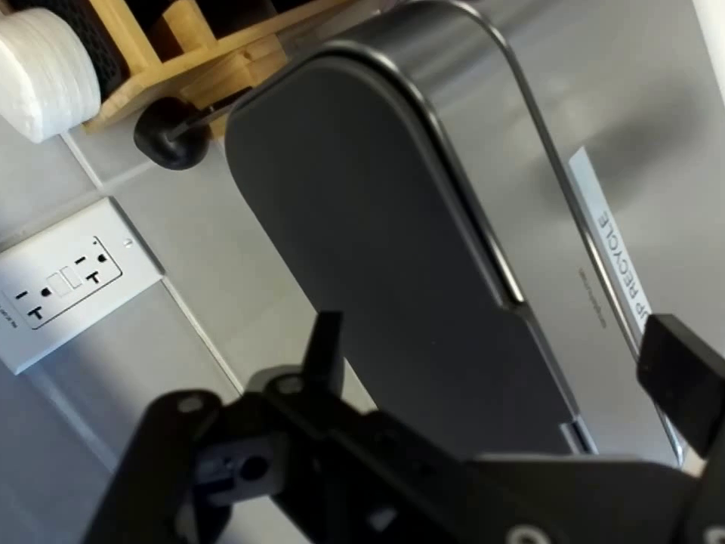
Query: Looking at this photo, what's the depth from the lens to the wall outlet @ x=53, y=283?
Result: Its depth is about 14.8 in.
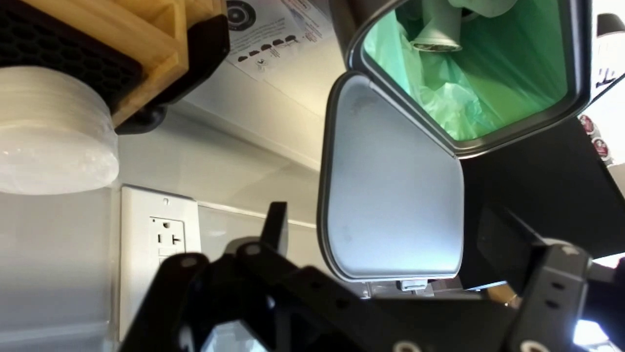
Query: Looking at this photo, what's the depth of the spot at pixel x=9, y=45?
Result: Its depth is about 6.5 in.
